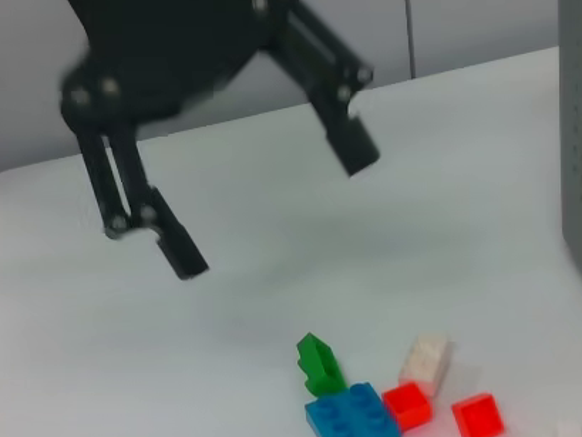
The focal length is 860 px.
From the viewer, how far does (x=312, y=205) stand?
539 mm

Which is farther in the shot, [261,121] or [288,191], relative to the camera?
[261,121]

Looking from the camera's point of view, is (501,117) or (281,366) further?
(501,117)

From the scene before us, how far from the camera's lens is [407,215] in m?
0.51

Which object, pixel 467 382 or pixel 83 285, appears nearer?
pixel 467 382

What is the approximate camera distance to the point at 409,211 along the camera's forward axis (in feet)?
1.69

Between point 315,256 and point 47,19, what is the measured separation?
0.943 feet

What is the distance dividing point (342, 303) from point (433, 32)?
12.05 inches

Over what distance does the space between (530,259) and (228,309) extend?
16.1 centimetres

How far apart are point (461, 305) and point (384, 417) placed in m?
0.10

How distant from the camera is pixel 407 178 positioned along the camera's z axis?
0.55 m

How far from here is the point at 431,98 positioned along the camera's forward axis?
24.96 inches

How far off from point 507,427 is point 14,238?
352 mm

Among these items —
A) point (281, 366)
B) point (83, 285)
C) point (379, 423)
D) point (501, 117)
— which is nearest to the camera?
point (379, 423)

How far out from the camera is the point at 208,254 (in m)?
0.51

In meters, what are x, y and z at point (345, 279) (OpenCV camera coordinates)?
(0.029, 0.033, 0.468)

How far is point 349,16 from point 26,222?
284 millimetres

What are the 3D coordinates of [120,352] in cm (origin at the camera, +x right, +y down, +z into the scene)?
(-9.0, 7.0, 44.8)

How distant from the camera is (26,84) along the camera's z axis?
65.1 centimetres

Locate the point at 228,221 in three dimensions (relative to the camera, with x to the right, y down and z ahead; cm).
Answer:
(-3.9, 0.2, 54.0)

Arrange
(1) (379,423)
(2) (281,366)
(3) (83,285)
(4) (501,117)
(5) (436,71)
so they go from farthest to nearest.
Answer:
(5) (436,71) > (4) (501,117) > (3) (83,285) > (2) (281,366) > (1) (379,423)

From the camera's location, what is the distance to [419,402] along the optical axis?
36.5cm

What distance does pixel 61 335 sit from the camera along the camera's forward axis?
47.1 centimetres
